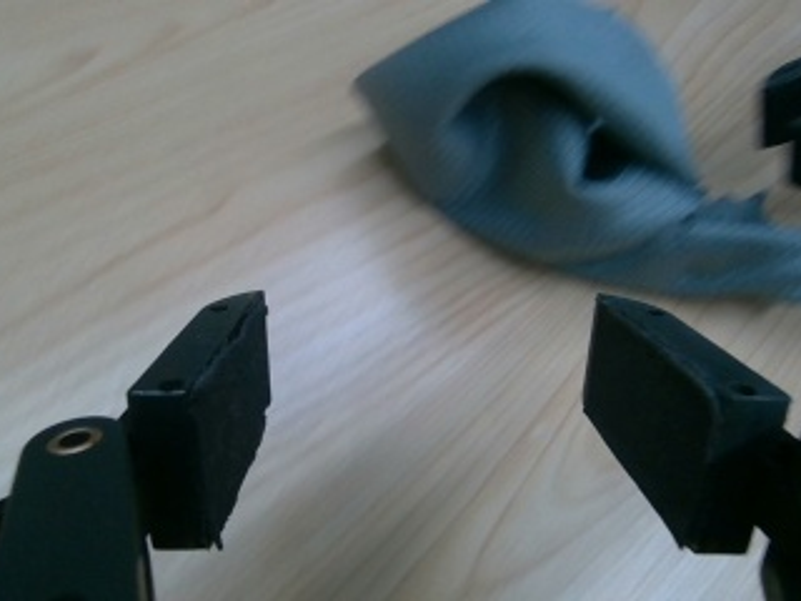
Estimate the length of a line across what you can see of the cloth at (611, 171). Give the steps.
True span ≈ 6.6 cm
Opposite edges: (530, 261), (677, 100)
Span in pixels = √((677 − 530)² + (261 − 100)²) = 218 px
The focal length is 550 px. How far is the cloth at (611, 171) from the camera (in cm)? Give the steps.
Distance = focal length × true span ÷ span in pixels = 550 × 6.6 ÷ 218 = 16.7 cm
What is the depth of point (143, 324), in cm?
14.7
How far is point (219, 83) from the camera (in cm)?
20.5
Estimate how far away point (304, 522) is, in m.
0.124
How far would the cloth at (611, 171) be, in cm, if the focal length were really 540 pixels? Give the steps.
Distance = focal length × true span ÷ span in pixels = 540 × 6.6 ÷ 218 = 16.3 cm
